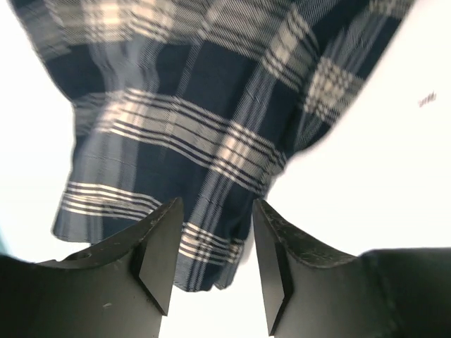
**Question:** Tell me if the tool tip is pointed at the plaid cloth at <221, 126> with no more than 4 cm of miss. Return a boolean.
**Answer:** true

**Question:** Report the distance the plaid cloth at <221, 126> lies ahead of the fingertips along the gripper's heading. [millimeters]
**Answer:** 78 mm from the fingertips.

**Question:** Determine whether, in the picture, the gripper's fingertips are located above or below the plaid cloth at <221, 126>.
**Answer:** In the picture, the gripper's fingertips are below the plaid cloth at <221, 126>.

